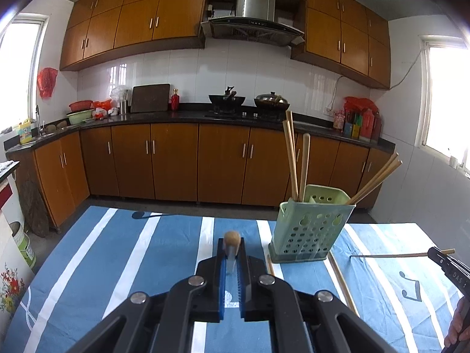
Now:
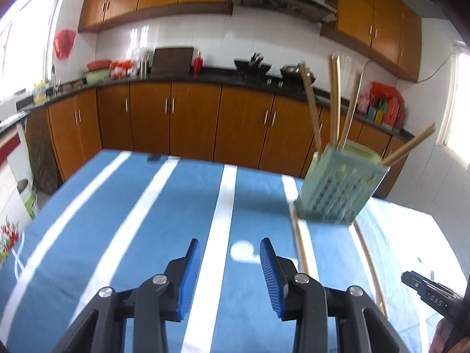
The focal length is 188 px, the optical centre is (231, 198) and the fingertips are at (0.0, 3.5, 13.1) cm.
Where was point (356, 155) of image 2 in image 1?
[318, 203]
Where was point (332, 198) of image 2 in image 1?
[302, 241]
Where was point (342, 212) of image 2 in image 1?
[314, 250]
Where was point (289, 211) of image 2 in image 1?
[263, 255]
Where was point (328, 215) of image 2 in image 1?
[301, 254]
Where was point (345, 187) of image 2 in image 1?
[313, 230]
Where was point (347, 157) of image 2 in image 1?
[310, 207]
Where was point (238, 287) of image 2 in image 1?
[220, 329]
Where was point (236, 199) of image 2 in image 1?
[214, 249]
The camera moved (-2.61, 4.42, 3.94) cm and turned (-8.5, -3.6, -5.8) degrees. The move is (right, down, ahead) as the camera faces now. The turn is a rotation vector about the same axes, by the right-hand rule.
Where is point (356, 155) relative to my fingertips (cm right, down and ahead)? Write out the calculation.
Match in image 1: (318, 203)
Lens distortion: too large to triangulate
Depth ≈ 22.7 cm
Right of the camera ≈ 18.4 cm
Down from the camera ≈ -6.3 cm
From the fingertips = (right, down, depth) - fingertips = (18.4, -6.3, 22.7) - (0.0, 3.5, 13.1) = (18.4, -9.8, 9.6) cm
Between the fingers? no
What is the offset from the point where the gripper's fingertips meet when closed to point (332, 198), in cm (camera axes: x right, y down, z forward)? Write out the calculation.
Match in image 1: (302, 241)
Lens distortion: too large to triangulate
Depth ≈ 28.3 cm
Right of the camera ≈ 17.1 cm
Down from the camera ≈ 0.1 cm
From the fingertips = (right, down, depth) - fingertips = (17.1, 0.1, 28.3) - (0.0, 3.5, 13.1) = (17.1, -3.4, 15.2) cm
Between the fingers? no
